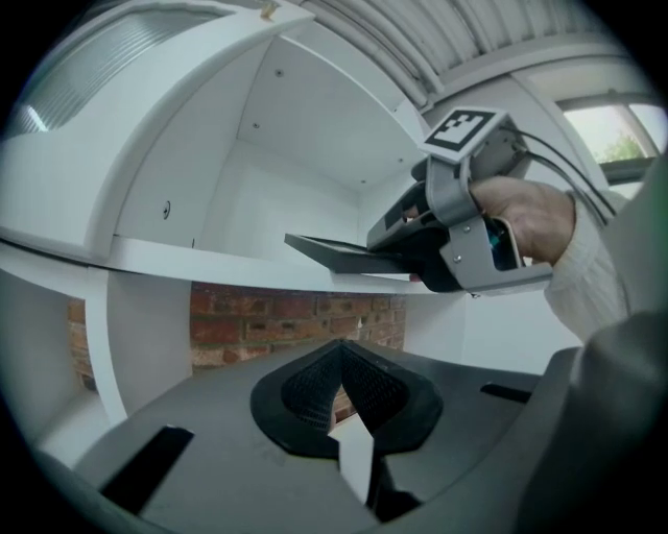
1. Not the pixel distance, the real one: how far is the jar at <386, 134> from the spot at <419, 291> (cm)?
Not in view
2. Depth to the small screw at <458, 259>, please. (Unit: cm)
9.7
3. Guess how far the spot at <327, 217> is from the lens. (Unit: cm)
41.7
